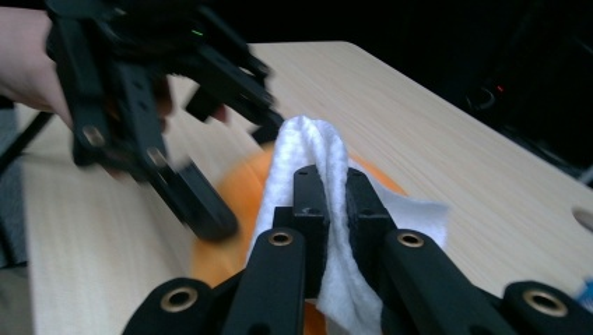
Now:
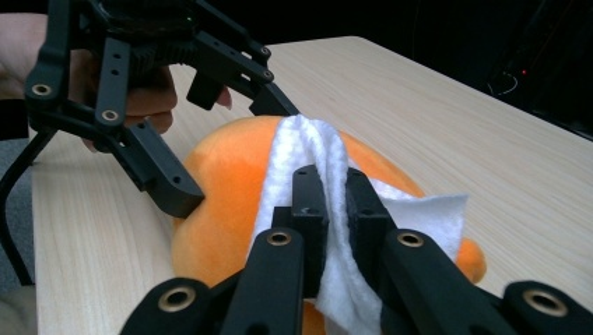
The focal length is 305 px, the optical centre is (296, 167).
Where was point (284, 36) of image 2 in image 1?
[276, 33]
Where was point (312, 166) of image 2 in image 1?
moved
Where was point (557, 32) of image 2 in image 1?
[532, 55]
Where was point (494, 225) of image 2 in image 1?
[462, 239]
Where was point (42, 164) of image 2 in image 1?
[32, 154]
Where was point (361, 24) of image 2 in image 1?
[353, 27]
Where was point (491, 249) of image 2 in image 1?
[458, 260]
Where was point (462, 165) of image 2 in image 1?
[438, 180]
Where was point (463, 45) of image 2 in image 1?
[447, 57]
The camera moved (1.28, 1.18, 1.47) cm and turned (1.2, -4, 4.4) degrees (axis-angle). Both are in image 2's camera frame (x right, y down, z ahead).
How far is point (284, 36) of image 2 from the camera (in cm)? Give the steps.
Same point in image 1: (276, 33)
Lens distortion: small
With the camera's turn undone = (276, 33) rotated by (-1.2, 4, -4.4) degrees = (288, 42)
Shift in y = 42 - 36 = 6 px, too small to triangulate
Depth ≈ 105.0 cm
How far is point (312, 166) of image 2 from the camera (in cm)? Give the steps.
Same point in image 1: it moved, so can't triangulate
Depth ≈ 10.6 cm
